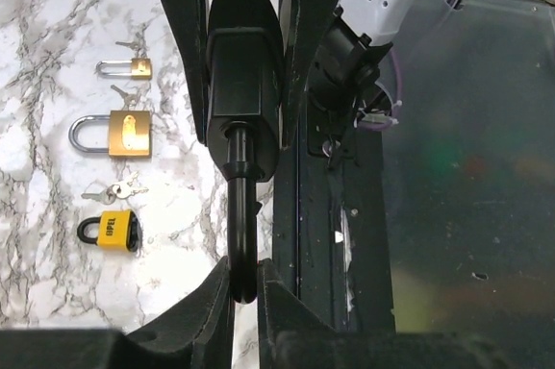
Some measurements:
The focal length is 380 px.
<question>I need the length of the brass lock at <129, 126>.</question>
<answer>10.3cm</answer>
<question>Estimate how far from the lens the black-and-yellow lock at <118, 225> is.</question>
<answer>42.9cm</answer>
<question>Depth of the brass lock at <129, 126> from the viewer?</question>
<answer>48.6cm</answer>
